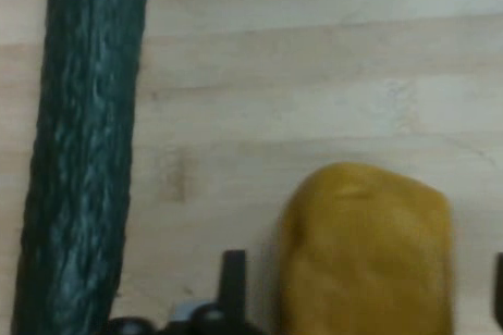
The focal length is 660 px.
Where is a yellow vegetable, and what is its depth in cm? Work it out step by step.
Position in the image: (353, 209)
Edges: (280, 270), (450, 270)
Size in the image = 450 - 280 = 170 px
Actual size ≈ 5.0 cm
Depth = focal length · actual size / size in the image = 660 · 5.0 / 170 = 19.4 cm
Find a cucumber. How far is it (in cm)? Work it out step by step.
Position in the image: (77, 201)
Edges: (33, 152), (129, 163)
Size in the image = √((129 - 33)² + (163 - 152)²) = 97 px
Actual size ≈ 3.3 cm
Depth = focal length · actual size / size in the image = 660 · 3.3 / 97 = 22.5 cm
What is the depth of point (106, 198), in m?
0.23
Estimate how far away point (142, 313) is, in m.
0.24
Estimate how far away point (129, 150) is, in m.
0.24
